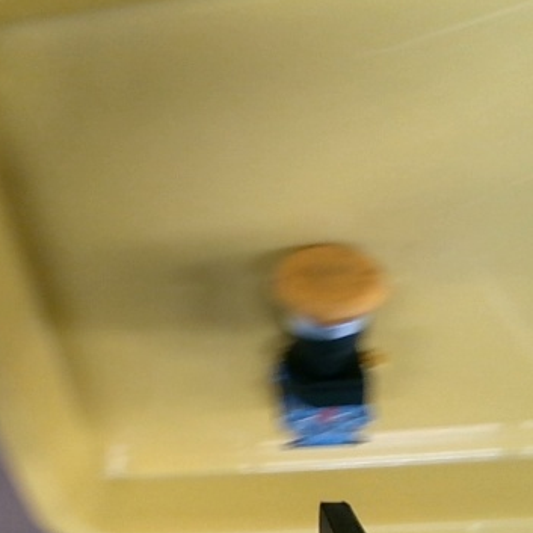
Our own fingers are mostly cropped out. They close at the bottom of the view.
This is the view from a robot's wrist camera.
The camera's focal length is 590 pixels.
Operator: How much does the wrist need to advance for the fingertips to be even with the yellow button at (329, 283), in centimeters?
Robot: The yellow button at (329, 283) lies ahead of the gripper tips, along the gripper axis, by 4.8 centimeters.
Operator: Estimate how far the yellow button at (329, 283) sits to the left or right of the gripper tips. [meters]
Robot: To be in line with the yellow button at (329, 283), the fingertips should slide 0.062 meters to the right.
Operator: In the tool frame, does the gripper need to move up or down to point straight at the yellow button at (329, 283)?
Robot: For pointing at the yellow button at (329, 283), the required vertical shift in the gripper frame is up.
